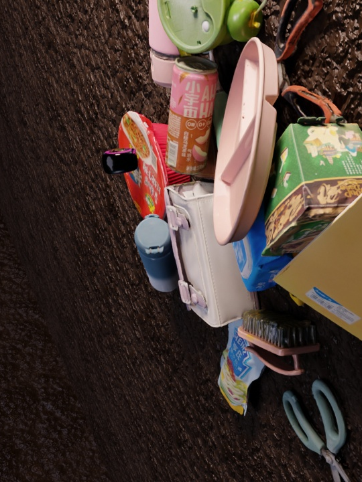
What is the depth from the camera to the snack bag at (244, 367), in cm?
99.2
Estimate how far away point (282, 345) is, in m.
0.810
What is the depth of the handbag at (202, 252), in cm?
92.6
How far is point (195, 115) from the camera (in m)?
0.784
